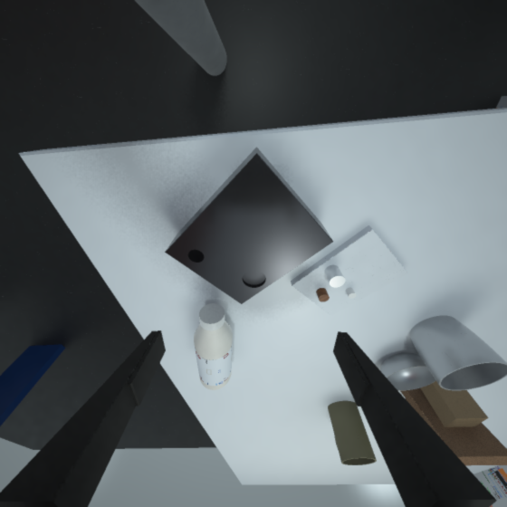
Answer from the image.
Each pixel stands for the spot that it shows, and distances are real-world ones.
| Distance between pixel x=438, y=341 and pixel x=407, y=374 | 0.145 meters |
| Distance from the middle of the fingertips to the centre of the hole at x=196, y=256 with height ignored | 0.050 meters |
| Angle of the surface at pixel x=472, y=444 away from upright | 17° |
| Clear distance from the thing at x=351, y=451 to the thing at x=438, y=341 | 0.233 meters |
